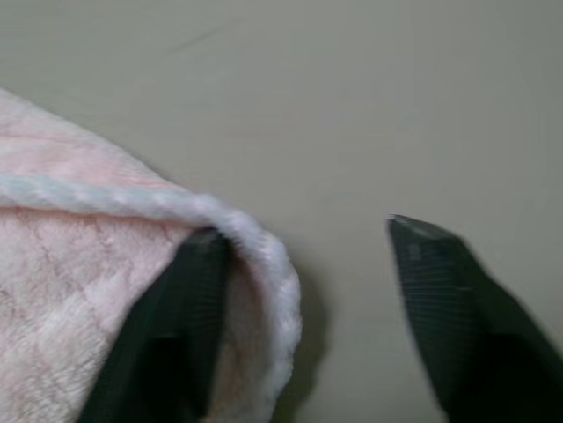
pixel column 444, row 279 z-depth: 2.9 in
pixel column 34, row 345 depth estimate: 3.2 in
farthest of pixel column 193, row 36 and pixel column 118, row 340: pixel column 193, row 36
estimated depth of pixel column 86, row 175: 3.8 in
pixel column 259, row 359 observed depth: 3.5 in
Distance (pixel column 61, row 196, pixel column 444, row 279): 3.7 in
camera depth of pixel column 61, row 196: 3.5 in
